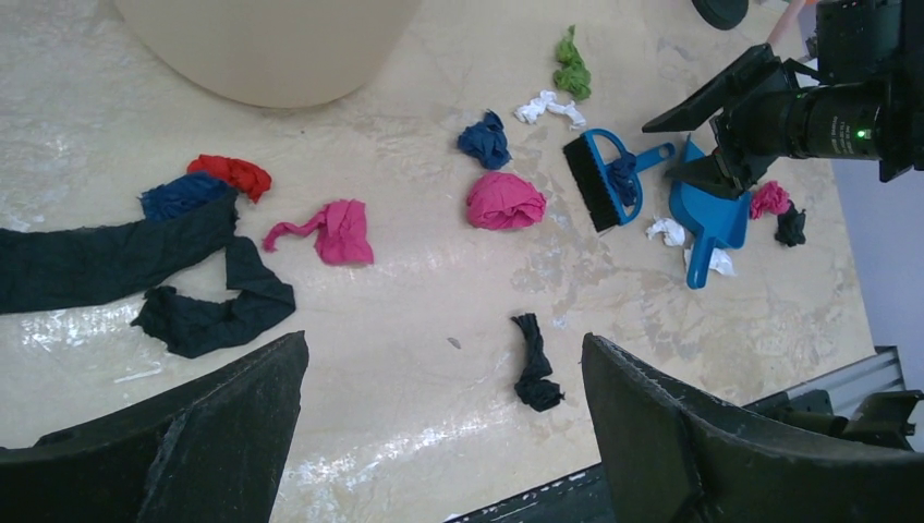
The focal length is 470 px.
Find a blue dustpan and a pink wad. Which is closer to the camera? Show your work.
Blue dustpan: at (714, 217), depth: about 56.0 cm
Pink wad: at (341, 245), depth: about 36.2 cm
Compare the depths: 36.2 < 56.0
Closer to the camera: pink wad
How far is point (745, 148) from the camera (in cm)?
42.4
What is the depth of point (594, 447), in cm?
45.1
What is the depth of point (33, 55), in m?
0.305
